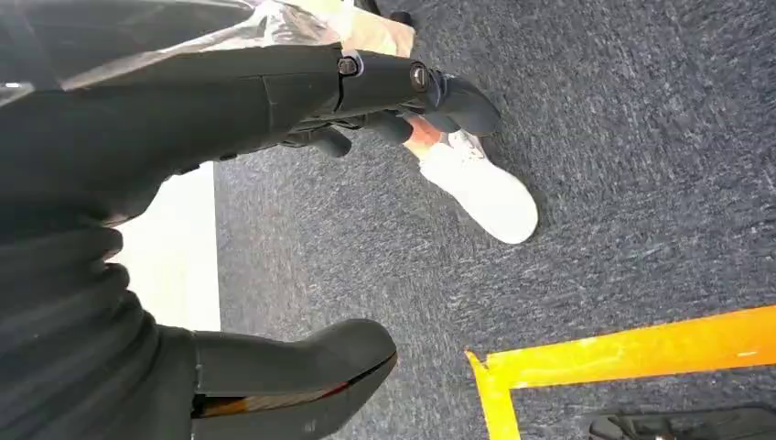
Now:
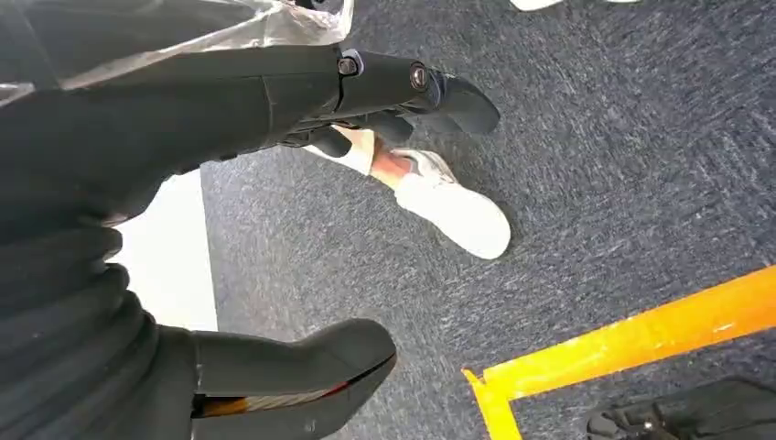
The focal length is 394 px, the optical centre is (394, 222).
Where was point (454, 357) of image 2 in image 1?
[458, 337]
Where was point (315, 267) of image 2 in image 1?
[323, 225]
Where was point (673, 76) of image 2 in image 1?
[756, 70]
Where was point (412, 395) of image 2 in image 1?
[409, 368]
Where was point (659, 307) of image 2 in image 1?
[689, 320]
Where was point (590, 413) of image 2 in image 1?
[595, 415]
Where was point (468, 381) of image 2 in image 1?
[470, 363]
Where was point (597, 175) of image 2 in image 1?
[644, 171]
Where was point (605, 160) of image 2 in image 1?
[656, 156]
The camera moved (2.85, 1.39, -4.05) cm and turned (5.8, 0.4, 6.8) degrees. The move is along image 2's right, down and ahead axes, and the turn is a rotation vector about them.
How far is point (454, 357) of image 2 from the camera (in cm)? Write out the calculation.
Match in image 1: (458, 337)
Lens distortion: small
With the camera's turn undone = (458, 337) rotated by (-5.8, -0.4, -6.8) degrees = (473, 373)
Disparity in x = 473 - 454 = 19 px
Pixels from centre = 473 - 394 = 79 px
Depth = (focal length * move right - pixels from centre * move ahead) / disparity = (394 * 2.85 - 79 * (-4.05)) / 19 = (1122.9 - (-319.95)) / 19 = 1442.85 / 19 = 75.9 cm
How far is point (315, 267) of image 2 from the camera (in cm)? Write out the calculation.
Match in image 1: (323, 225)
Lens distortion: small
With the camera's turn undone = (323, 225) rotated by (-5.8, -0.4, -6.8) degrees = (323, 274)
Disparity in x = 323 - 315 = 8 px, too small to triangulate
Estimated depth ≈ 108.6 cm
